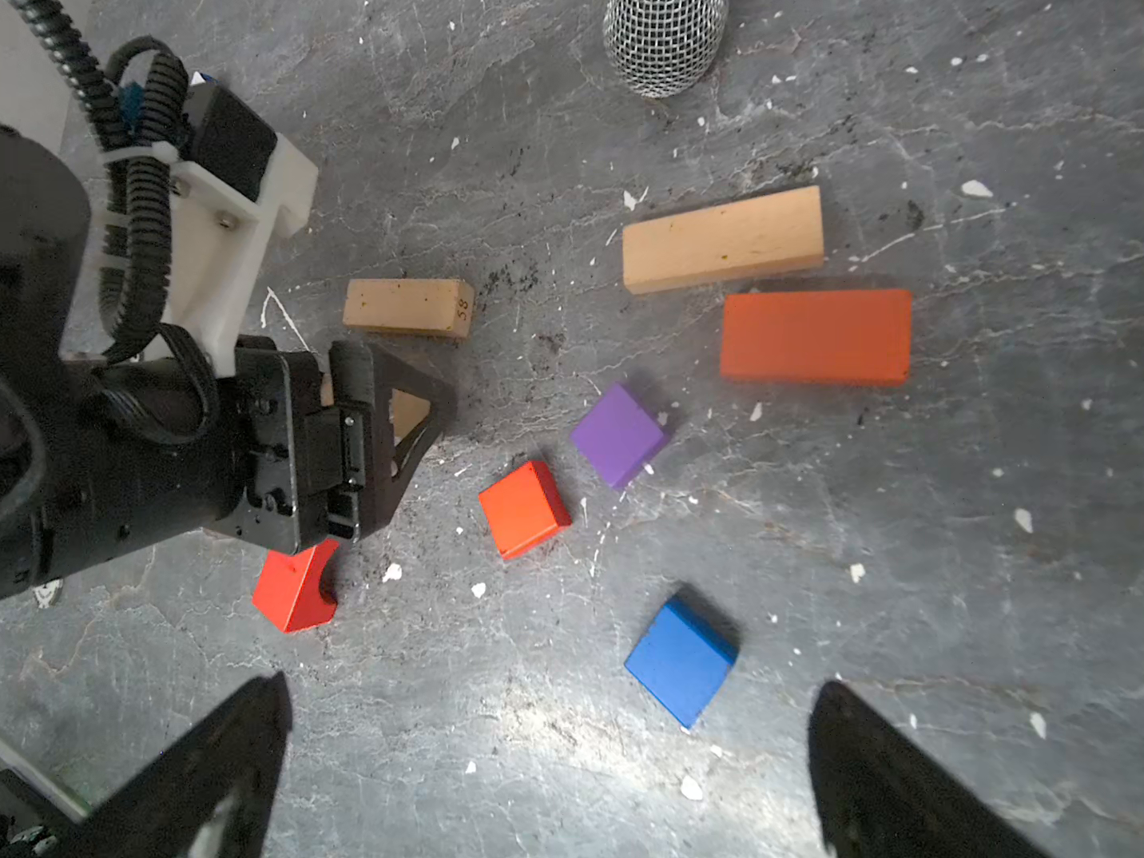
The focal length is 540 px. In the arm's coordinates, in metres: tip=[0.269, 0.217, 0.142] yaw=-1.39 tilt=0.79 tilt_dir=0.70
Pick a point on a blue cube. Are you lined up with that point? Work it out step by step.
Blue cube: at (681, 661)
Going straight down, the gripper lands at: (688, 599)
Gap right in the picture ≈ -0.003 m
Gap up in the picture ≈ -0.020 m
Picture right, in the arm's axes = (cos(yaw), sin(yaw)) = (cos(-1.39), sin(-1.39)) = (0.180, -0.984)
Picture up, in the arm's axes = (-sin(yaw), cos(yaw)) = (0.984, 0.180)
Move = gap right × picture right + gap up × picture up = -0.003 × (0.180, -0.984) + (-0.020) × (0.984, 0.180) = (-0.020, -0.001) m
Goal = tip + move = (0.269, 0.217) + (-0.020, -0.001) = (0.249, 0.216) m
Distance to move = √((-0.020)² + (-0.001)²) = 0.02002 m
Lined up (within 0.02 m)? 0.02002 ≥ 0.02, so no
